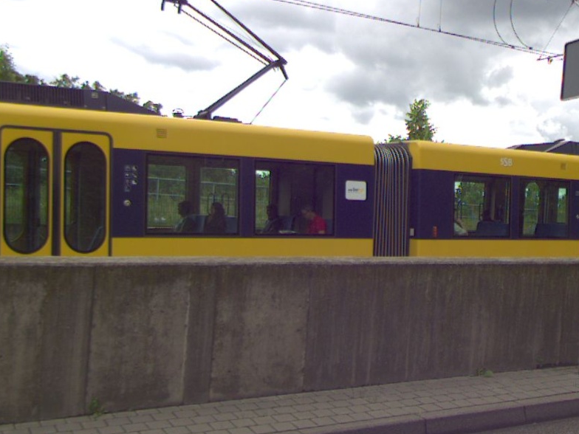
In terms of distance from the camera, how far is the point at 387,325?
629 centimetres

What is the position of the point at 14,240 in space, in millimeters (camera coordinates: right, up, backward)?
(-3596, -304, -9923)

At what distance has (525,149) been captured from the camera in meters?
14.1

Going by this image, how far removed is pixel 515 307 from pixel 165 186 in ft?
18.9

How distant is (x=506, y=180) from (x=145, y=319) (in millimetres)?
13472

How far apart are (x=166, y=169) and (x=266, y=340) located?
552 centimetres

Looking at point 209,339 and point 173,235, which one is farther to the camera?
point 173,235

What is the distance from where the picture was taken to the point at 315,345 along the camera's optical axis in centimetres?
598

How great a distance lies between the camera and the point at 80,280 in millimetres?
5167

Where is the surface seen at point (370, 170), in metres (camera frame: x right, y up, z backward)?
(1.43, 0.79, -12.68)

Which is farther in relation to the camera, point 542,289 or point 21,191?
point 21,191

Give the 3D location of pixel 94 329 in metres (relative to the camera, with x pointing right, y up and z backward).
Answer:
(-1.35, -0.76, -5.22)

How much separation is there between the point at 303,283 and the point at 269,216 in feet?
20.8

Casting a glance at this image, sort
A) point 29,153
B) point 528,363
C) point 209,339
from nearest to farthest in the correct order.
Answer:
point 209,339, point 528,363, point 29,153

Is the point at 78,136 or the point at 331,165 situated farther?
the point at 331,165

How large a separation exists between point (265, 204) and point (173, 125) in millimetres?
2196

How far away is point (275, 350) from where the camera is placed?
5.82 meters

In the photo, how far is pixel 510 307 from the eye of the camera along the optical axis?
692 cm

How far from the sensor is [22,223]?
1035 cm

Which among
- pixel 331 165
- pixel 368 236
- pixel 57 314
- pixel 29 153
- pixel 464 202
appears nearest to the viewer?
pixel 57 314

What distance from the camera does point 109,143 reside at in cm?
1048

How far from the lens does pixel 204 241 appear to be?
1109cm

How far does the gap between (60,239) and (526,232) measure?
8.79 meters
